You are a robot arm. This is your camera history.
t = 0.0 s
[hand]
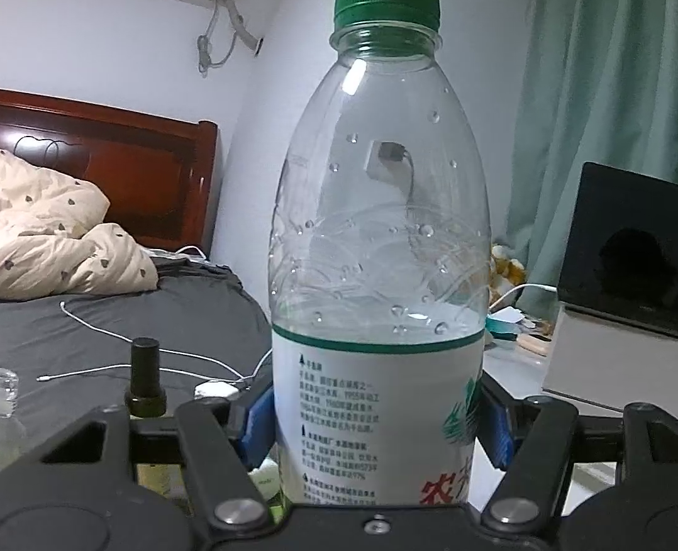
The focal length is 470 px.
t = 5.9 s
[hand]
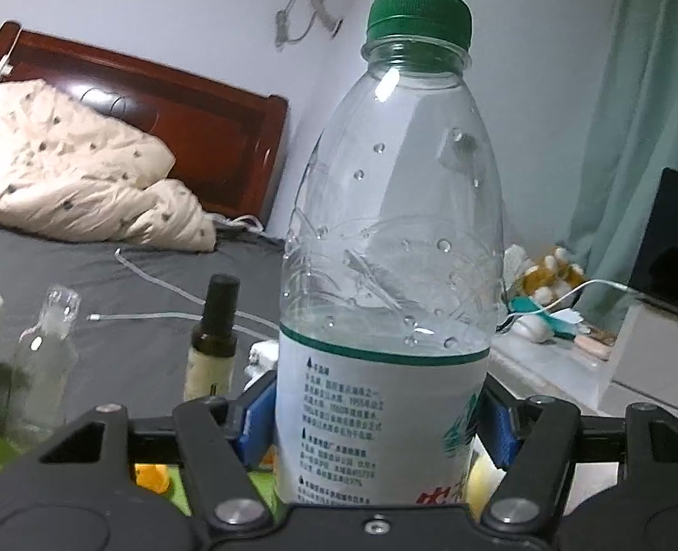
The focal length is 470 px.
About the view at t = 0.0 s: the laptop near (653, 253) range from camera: 24 in
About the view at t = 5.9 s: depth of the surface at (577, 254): 50 in
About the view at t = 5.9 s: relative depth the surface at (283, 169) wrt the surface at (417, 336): 83 in
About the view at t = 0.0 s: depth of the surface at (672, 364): 17 in
